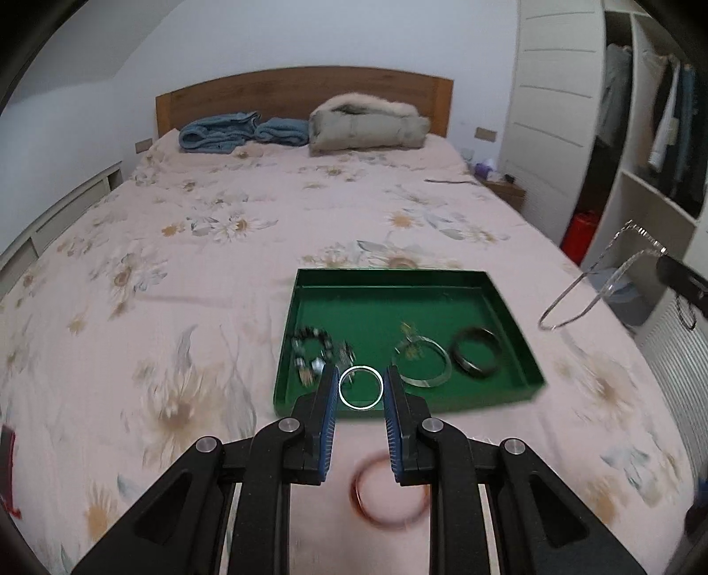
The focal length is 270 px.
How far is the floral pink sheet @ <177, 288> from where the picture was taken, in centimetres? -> Close to 38.4 cm.
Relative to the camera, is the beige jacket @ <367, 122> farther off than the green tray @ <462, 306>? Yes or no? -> Yes.
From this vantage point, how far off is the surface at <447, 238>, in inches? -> The camera is 21.8 in from the surface at <447, 238>.
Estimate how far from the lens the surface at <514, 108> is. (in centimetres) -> Depth: 128.1 cm.
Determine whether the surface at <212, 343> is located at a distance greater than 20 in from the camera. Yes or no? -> No.
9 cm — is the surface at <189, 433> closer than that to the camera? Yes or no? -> No.
